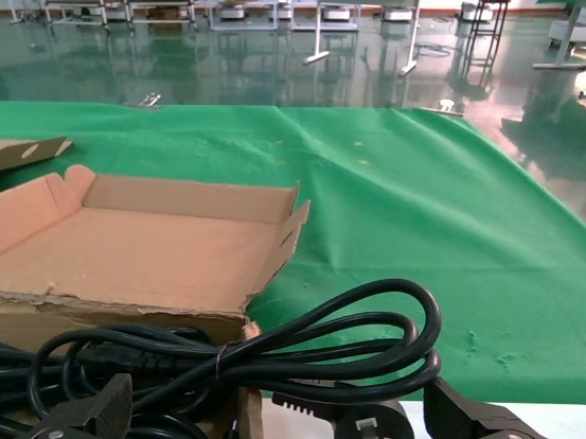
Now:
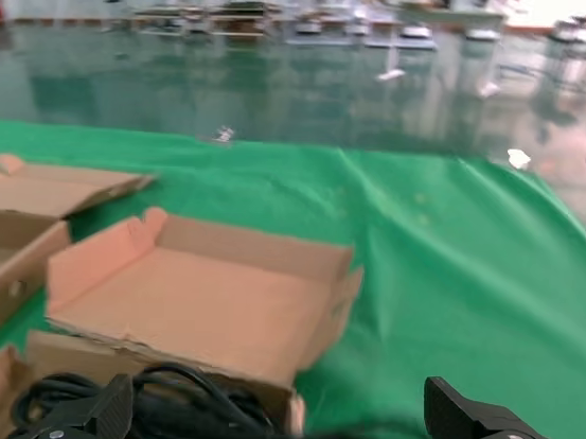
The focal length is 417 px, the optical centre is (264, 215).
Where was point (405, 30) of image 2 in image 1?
[328, 14]
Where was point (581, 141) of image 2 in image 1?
[494, 111]
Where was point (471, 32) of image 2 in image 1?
[389, 14]
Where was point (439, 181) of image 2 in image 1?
[375, 128]
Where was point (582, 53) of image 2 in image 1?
[487, 31]
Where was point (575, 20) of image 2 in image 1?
[480, 1]
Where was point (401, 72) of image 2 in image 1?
[328, 53]
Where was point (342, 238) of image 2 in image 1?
[285, 183]
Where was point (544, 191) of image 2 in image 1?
[473, 130]
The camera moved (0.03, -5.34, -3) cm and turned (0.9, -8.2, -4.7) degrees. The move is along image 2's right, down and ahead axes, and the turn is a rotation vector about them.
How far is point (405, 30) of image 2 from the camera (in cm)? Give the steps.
In image 1: (328, 14)
Lens distortion: small
With the camera's turn undone = (328, 14) rotated by (-0.9, 8.2, 4.7) degrees = (407, 24)
Shift in y = 24 − 30 = -6 px, too small to triangulate
Depth ≈ 426.6 cm
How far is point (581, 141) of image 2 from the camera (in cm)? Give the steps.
In image 1: (494, 111)
Lens distortion: small
With the camera's turn undone = (494, 111) rotated by (-0.9, 8.2, 4.7) degrees = (587, 132)
Shift in y = 132 − 141 = -9 px, too small to triangulate
Depth ≈ 251.1 cm
